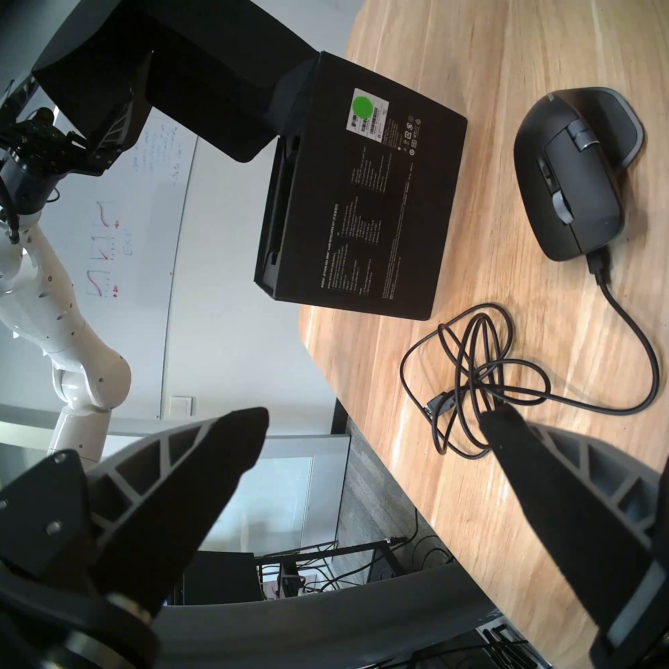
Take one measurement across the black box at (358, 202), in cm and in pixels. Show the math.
True span ≈ 20.7 cm
Endpoints: (338, 308), (383, 77)
Span in pixels = √((383 - 338)² + (308 - 77)²) = 235 px
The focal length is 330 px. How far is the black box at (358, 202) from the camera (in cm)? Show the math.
Depth = focal length · true span / span in pixels = 330 · 20.7 / 235 = 29.1 cm
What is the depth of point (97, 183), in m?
1.57
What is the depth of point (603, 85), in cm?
17.8
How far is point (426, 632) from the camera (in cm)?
40.7
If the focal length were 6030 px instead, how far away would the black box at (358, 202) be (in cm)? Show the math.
Depth = focal length · true span / span in pixels = 6030 · 20.7 / 235 = 531.2 cm
